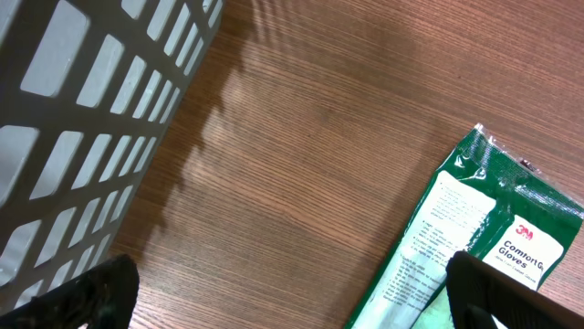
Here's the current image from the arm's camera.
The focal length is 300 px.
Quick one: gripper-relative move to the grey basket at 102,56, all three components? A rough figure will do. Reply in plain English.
Should be 7 centimetres to the left, 6 centimetres up and 4 centimetres forward.
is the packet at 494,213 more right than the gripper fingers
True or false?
true
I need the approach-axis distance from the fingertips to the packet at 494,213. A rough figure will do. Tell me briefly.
Around 13 centimetres to go.
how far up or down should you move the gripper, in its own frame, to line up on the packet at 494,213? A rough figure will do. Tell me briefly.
The gripper should go 7 centimetres down.
